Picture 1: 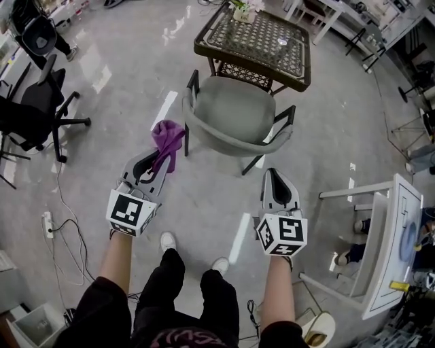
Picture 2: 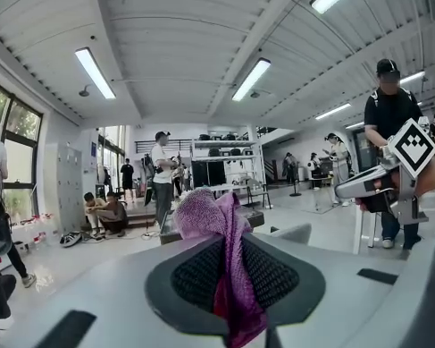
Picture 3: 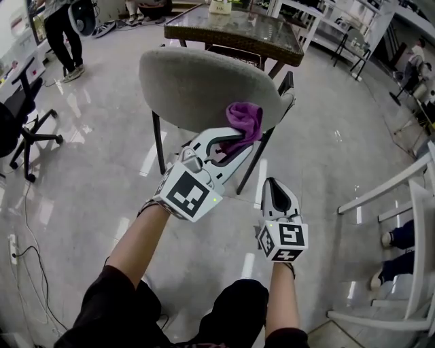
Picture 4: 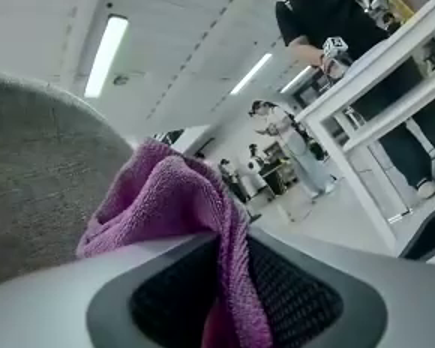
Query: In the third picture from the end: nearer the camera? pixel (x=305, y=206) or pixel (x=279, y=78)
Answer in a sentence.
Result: In the comparison between pixel (x=305, y=206) and pixel (x=279, y=78), the closer to the camera is pixel (x=279, y=78).
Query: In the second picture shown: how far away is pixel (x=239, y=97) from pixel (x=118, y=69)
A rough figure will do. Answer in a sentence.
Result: A string stretched from pixel (x=118, y=69) to pixel (x=239, y=97) would measure 2.3 m.
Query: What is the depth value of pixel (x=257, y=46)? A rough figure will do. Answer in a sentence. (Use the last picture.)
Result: The image puts pixel (x=257, y=46) at a depth of 4.1 m.
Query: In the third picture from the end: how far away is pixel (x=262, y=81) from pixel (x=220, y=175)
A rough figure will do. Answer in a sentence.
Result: Pixel (x=220, y=175) and pixel (x=262, y=81) are 2.3 m apart.
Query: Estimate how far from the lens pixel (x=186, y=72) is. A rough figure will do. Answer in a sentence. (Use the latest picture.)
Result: The distance from the camera to pixel (x=186, y=72) is 3.6 m.
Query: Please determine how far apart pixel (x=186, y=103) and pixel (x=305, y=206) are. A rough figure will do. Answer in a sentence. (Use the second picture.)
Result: The vector from pixel (x=186, y=103) to pixel (x=305, y=206) has a length of 4.0 m.
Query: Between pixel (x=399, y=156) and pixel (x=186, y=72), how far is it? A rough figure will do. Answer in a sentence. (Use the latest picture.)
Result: Measured point to point, pixel (x=186, y=72) and pixel (x=399, y=156) are 3.4 m apart.
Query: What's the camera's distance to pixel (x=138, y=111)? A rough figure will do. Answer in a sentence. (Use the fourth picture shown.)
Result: Seen from the camera, pixel (x=138, y=111) lies at a depth of 4.1 m.
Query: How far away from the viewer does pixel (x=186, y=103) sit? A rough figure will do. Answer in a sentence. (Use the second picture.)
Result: Pixel (x=186, y=103) has a depth from the camera of 3.2 m.
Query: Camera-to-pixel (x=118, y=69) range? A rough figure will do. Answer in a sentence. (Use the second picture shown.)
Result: Pixel (x=118, y=69) has a depth from the camera of 1.6 m.
